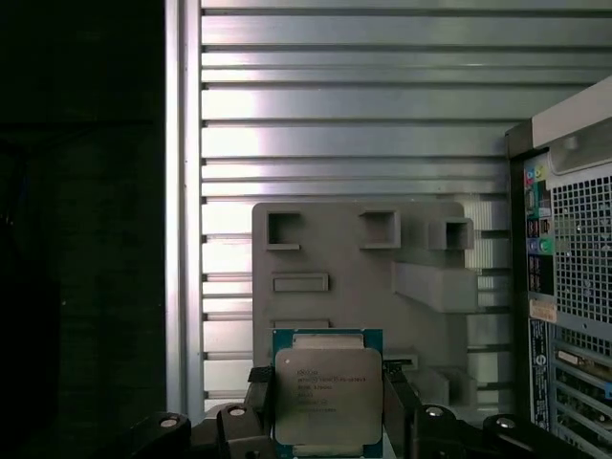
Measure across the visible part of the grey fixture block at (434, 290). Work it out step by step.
Actual span ≈ 2.8 cm
Endpoints: (433, 308), (436, 266)
Apparent span = √((436 − 433)² + (308 − 266)²) = 42 px
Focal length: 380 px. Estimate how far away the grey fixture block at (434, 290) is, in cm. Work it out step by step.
Distance = focal length × actual span ÷ apparent span = 380 × 2.8 ÷ 42 = 25.3 cm
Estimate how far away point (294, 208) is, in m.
0.35
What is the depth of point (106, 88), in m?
1.22
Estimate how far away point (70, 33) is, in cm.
122.8
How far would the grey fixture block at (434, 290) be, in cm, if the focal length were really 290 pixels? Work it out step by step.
Distance = focal length × actual span ÷ apparent span = 290 × 2.8 ÷ 42 = 19.3 cm
